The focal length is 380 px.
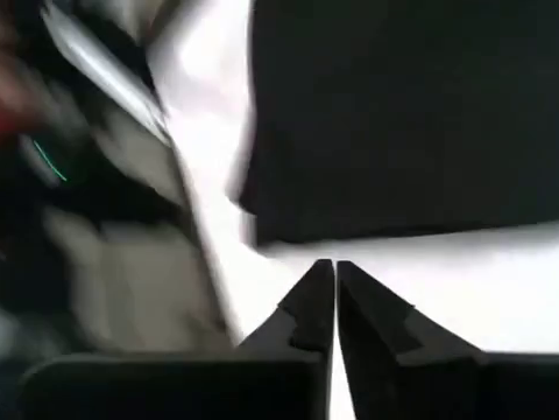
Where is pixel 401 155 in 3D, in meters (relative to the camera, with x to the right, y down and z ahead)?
(0.076, -0.034, 0.232)

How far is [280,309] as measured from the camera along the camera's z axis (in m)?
0.07

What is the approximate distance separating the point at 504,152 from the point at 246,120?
0.735 ft

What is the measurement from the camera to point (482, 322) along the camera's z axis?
7.17 inches

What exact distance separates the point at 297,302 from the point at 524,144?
17.0 centimetres

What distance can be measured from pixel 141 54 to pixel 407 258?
17.75 inches

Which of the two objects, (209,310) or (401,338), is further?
(209,310)

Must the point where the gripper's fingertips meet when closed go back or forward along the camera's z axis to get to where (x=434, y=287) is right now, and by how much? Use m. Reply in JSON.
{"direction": "forward", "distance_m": 0.093}

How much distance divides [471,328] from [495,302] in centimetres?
1.8

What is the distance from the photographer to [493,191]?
0.620 feet

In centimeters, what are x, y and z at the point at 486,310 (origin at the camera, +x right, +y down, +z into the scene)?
(10.3, 5.0, 18.3)

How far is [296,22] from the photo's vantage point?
328 millimetres

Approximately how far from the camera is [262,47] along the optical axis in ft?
1.14

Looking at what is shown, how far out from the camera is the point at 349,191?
0.821 ft

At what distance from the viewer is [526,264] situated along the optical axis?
175mm

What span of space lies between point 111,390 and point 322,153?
0.825ft

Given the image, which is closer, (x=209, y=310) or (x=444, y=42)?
(x=444, y=42)

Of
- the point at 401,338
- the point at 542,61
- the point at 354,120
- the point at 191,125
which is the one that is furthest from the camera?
the point at 191,125

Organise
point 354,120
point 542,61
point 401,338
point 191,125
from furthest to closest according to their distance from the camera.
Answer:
1. point 191,125
2. point 354,120
3. point 542,61
4. point 401,338

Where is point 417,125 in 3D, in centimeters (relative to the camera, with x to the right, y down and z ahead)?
(8.5, -5.2, 22.9)

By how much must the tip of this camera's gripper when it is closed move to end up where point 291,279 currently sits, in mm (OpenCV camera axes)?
(-6, 31, 163)

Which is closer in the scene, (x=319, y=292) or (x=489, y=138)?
(x=319, y=292)

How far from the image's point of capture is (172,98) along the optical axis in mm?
449

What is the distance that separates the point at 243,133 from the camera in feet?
1.14

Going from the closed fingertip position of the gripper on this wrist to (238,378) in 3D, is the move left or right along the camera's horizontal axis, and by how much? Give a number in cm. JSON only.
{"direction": "left", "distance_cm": 1.9}

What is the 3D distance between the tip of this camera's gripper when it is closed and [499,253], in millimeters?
122

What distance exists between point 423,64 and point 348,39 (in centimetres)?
7.2
